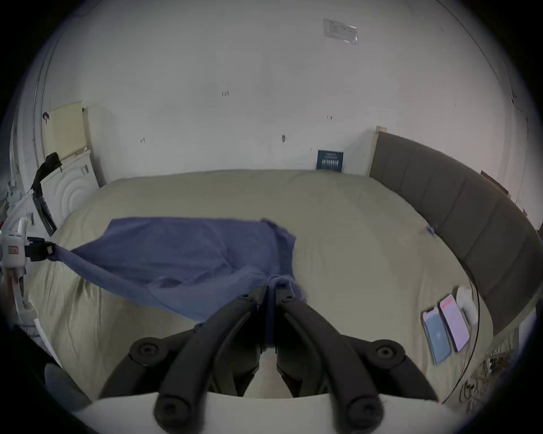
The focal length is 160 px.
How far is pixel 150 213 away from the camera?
507mm

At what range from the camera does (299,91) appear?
0.713 m

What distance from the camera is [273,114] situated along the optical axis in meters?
0.790

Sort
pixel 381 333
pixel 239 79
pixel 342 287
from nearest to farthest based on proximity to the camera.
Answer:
pixel 381 333
pixel 342 287
pixel 239 79

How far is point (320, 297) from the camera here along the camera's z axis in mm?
280

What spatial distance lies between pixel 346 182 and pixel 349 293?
614mm

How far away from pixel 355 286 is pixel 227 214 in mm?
417

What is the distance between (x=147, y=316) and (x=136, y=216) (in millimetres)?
440

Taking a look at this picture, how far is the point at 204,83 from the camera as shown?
2.136ft

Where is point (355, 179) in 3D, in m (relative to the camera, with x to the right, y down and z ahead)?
(0.475, -0.214, 0.811)

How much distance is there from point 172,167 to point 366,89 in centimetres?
135.8

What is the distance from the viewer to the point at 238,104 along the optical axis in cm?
74.9

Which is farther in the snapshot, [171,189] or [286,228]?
[171,189]

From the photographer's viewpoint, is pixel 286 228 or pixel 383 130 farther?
pixel 383 130

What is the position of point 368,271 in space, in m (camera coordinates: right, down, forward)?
(0.226, 0.128, 0.319)

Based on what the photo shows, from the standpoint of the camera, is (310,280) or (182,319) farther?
(310,280)

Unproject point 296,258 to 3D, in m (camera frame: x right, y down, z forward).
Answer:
(0.058, 0.097, 0.363)

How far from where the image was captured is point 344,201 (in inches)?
22.99

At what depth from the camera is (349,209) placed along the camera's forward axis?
21.14 inches

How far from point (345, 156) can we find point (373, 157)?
0.187 metres

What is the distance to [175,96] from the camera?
2.194 feet

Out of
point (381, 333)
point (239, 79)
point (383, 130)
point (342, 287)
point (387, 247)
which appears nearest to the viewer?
point (381, 333)

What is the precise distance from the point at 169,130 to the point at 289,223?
3.130 feet
